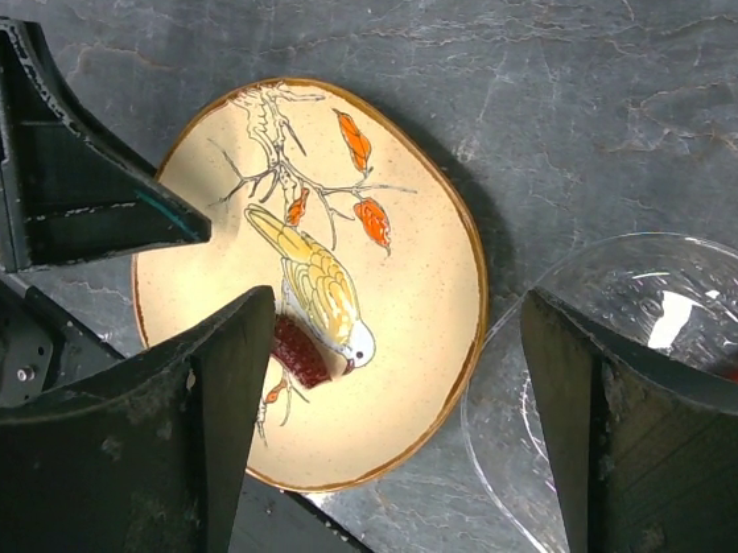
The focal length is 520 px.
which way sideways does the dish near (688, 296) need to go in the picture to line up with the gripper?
left

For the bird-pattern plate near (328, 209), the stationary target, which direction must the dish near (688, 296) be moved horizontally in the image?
left

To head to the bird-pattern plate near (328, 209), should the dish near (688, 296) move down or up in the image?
up

